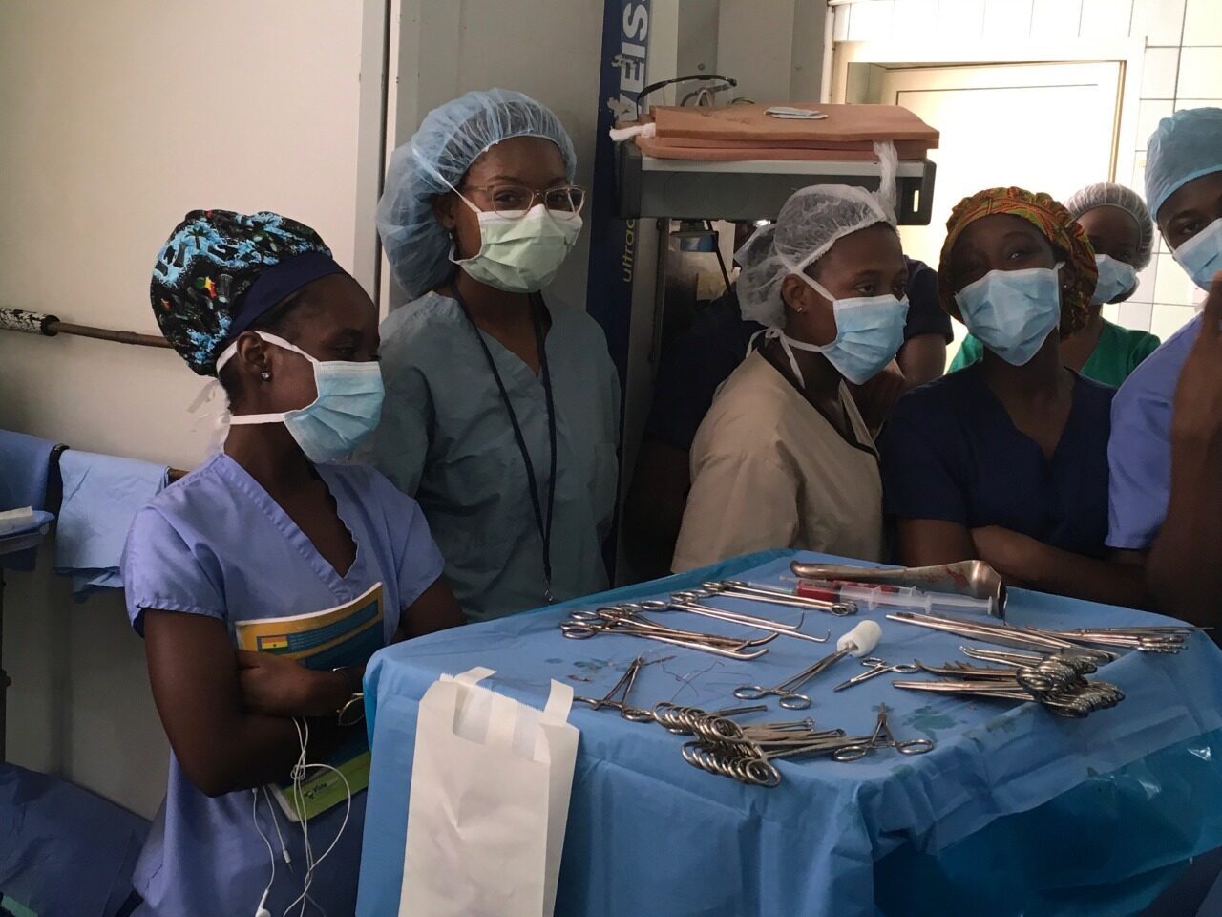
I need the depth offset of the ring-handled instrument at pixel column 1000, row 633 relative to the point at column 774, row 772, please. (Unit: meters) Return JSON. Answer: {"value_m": 0.28}
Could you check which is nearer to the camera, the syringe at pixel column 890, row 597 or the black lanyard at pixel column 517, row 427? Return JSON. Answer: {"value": "syringe"}
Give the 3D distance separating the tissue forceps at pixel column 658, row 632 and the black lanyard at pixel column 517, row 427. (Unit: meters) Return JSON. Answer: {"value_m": 0.64}
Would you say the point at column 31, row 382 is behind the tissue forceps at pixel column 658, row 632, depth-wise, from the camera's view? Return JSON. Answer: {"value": true}
